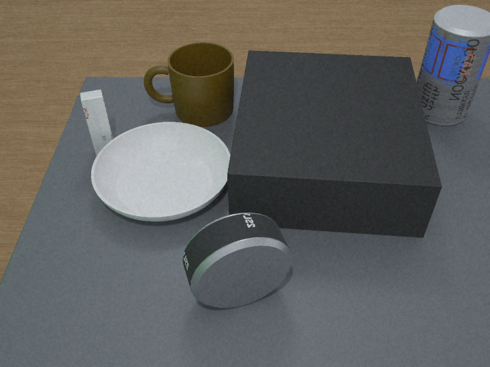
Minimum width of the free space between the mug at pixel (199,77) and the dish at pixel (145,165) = 1.0 inches
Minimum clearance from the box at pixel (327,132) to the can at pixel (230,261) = 1.7 inches
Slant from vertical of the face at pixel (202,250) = 48 deg
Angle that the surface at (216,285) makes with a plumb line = 0 deg
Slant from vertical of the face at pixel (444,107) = 0 deg
